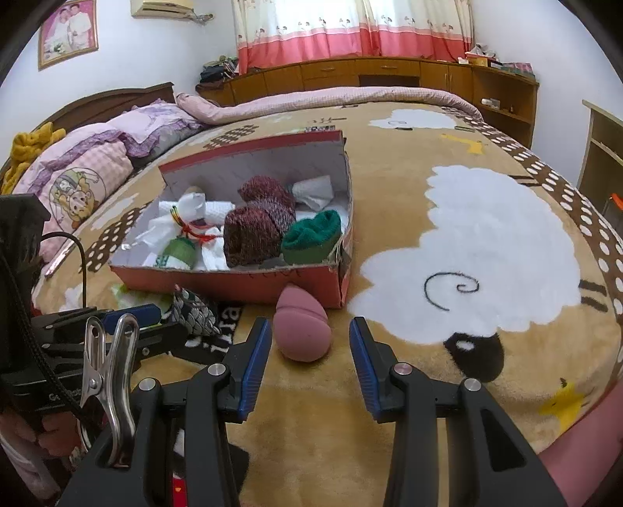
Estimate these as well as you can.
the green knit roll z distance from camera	17 cm.
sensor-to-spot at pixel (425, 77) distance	154 cm.
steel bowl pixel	Not in the image.
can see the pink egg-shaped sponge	Yes.
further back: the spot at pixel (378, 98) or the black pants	Black pants not found.
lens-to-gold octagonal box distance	No gold octagonal box in this image.
